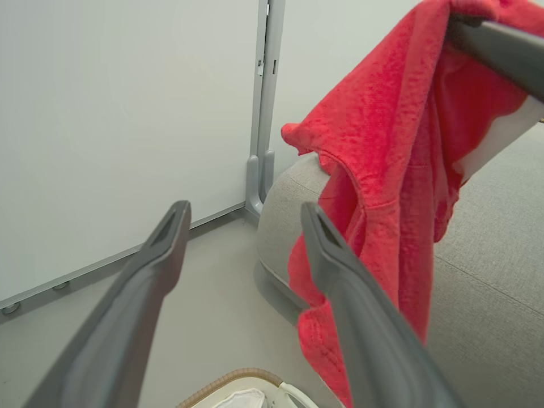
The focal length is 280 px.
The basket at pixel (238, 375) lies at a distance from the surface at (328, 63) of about 88 cm.
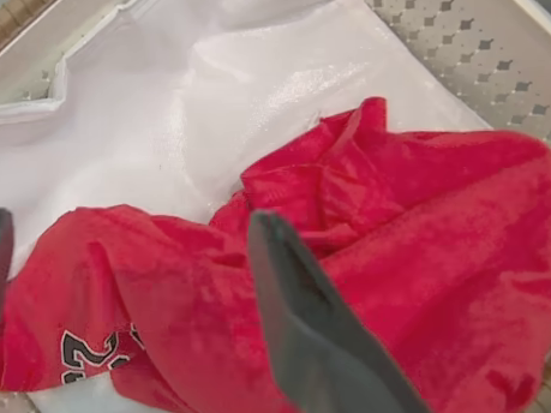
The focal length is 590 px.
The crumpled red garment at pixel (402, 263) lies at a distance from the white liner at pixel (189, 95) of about 15 cm.
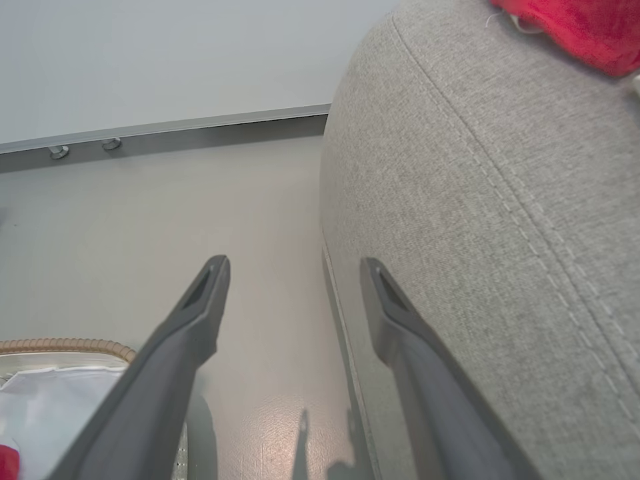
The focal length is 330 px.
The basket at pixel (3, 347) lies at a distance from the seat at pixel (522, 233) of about 39 cm.
